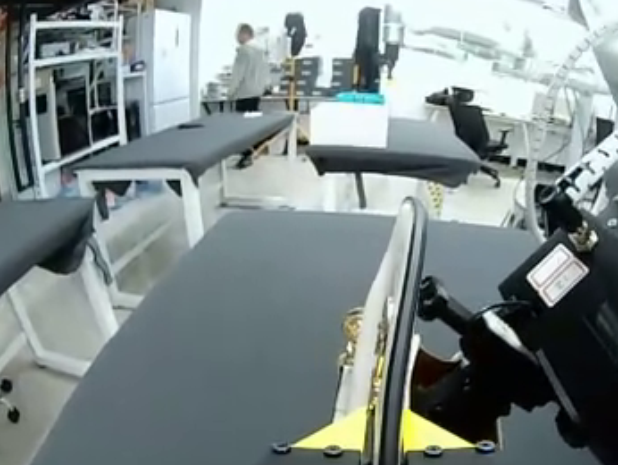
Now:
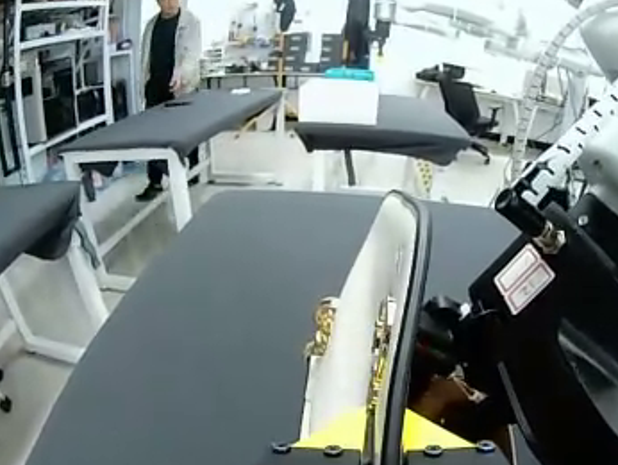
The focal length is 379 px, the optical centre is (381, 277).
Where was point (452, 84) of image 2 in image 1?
[462, 108]
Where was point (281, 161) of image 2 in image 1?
[293, 185]
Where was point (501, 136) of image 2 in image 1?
[510, 159]
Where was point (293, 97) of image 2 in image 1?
[305, 121]
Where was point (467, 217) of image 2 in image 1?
[479, 235]
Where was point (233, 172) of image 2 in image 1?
[245, 195]
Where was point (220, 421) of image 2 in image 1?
[231, 430]
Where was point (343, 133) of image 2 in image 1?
[355, 155]
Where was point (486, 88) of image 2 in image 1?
[495, 111]
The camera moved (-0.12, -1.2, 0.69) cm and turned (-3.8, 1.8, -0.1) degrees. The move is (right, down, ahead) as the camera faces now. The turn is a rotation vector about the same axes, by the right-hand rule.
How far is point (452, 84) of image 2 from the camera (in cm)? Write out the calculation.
In image 1: (462, 108)
Lens distortion: too large to triangulate
Estimated depth ≈ 371.9 cm
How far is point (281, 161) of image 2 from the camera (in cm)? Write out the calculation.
In image 1: (293, 185)
Lens distortion: too large to triangulate
Estimated depth ≈ 345.4 cm
